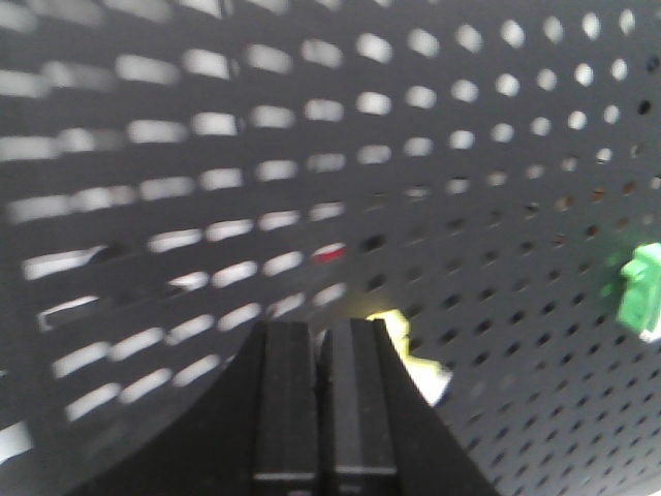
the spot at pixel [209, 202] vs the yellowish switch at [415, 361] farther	The yellowish switch at [415, 361].
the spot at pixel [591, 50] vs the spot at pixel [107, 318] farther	The spot at pixel [591, 50].
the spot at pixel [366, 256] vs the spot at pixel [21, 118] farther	The spot at pixel [366, 256].
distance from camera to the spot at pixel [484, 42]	15.4 centimeters.
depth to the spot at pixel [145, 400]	15.9 centimeters.
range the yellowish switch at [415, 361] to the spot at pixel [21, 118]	15.1 centimeters.
